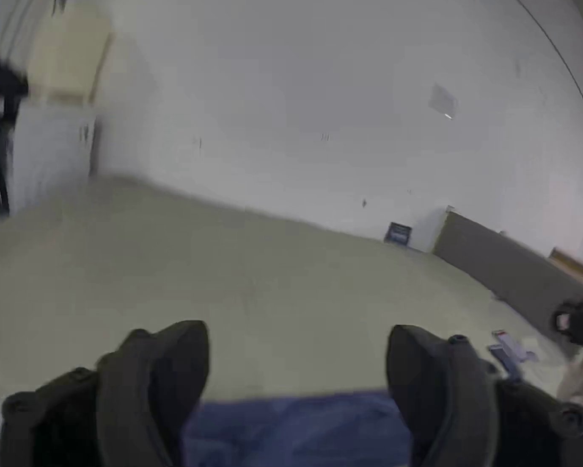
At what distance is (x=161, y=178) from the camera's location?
45.70 inches

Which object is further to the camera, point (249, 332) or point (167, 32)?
point (167, 32)

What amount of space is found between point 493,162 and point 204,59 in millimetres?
2064

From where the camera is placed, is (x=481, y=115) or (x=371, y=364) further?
(x=481, y=115)

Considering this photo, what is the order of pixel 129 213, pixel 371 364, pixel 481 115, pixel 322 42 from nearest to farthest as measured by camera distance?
pixel 371 364 → pixel 129 213 → pixel 322 42 → pixel 481 115

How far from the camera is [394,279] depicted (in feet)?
2.891

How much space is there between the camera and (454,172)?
1.342 m

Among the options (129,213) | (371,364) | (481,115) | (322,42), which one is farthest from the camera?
(481,115)

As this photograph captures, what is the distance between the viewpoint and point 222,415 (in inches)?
10.79

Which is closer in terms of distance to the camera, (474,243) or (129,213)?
(129,213)

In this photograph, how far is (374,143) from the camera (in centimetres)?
122.7

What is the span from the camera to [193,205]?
110.1cm

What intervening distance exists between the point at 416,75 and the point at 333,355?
4.926 feet

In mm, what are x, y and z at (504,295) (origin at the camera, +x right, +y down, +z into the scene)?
(986, 303, 807)

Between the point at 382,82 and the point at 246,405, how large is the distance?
1474 millimetres

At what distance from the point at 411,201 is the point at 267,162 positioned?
3.005 ft

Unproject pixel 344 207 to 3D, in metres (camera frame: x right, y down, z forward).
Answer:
(0.302, -0.150, 1.337)

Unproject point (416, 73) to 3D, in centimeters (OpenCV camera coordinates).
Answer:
(74.0, -94.9, 108.9)

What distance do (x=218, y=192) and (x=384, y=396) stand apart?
45.37 inches

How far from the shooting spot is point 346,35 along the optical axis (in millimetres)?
982

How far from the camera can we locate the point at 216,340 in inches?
16.15

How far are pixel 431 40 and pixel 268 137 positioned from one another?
1235mm

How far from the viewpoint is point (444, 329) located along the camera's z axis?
603 millimetres
